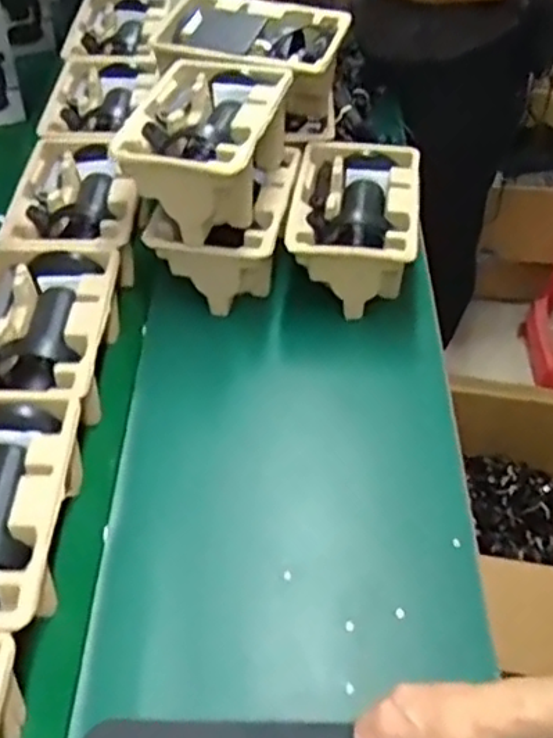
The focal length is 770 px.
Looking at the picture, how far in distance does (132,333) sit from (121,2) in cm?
73.7

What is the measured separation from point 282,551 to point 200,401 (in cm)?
19.8

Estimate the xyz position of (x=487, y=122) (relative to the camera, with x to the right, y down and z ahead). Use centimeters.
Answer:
(42.6, -49.7, 157.6)

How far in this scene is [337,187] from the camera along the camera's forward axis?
3.229 feet

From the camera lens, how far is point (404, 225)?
88.5 cm

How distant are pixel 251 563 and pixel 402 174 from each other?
1.681 feet

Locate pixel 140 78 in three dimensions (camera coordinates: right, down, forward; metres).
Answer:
(-0.204, -0.436, 1.178)

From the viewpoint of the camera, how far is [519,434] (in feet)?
5.166

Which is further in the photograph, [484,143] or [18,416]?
[484,143]

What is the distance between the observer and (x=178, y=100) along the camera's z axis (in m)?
0.884

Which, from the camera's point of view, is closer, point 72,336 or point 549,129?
point 72,336

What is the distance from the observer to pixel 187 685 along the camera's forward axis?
2.128ft

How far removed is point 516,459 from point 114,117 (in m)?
1.057

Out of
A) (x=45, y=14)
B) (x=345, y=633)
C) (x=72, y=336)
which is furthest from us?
(x=45, y=14)

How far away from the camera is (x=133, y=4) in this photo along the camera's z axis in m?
1.361

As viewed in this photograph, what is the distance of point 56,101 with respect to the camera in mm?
1108

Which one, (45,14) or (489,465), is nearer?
(45,14)

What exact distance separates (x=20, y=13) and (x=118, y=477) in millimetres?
995

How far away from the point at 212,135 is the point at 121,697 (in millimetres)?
563

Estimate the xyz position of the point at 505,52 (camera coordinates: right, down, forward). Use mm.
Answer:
(416, -576, 1423)

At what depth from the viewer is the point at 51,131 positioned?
104.7 centimetres

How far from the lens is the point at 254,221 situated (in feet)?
2.953

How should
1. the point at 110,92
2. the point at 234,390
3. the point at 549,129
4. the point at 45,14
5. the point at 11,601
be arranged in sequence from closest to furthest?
1. the point at 11,601
2. the point at 234,390
3. the point at 110,92
4. the point at 45,14
5. the point at 549,129
